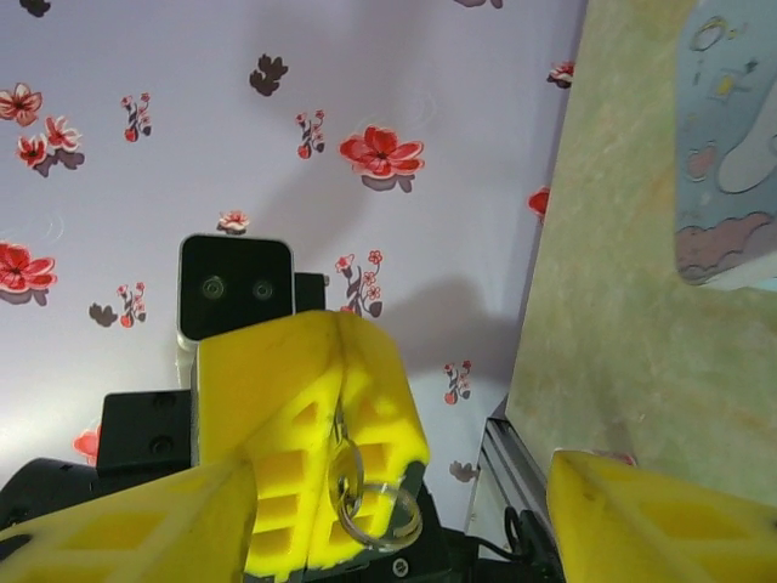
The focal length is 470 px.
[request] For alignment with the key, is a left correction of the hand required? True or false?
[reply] True.
